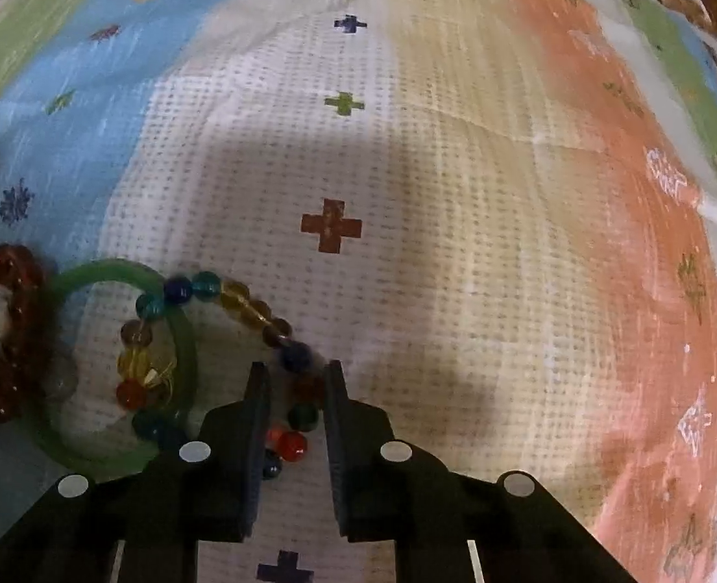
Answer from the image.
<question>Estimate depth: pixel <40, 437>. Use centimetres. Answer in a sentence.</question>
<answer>The camera's distance to pixel <40, 437> comes out to 9.6 cm.</answer>
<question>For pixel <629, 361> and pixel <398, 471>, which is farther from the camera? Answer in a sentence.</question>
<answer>Seen from the camera, of pixel <629, 361> and pixel <398, 471> the further one is pixel <629, 361>.</answer>
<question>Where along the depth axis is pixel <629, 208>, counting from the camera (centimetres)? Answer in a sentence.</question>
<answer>From the look of it, pixel <629, 208> is 16.0 cm from the camera.</answer>
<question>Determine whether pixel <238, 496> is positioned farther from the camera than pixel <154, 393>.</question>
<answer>nope</answer>
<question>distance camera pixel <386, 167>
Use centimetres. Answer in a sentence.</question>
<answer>The depth at pixel <386, 167> is 14.3 cm.</answer>
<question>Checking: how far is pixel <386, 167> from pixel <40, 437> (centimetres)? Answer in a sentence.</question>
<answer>Taking depth into account, pixel <386, 167> and pixel <40, 437> are 15.8 cm apart.</answer>
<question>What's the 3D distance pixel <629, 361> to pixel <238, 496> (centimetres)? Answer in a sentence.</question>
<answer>distance from pixel <629, 361> to pixel <238, 496> is roughly 15.2 cm</answer>
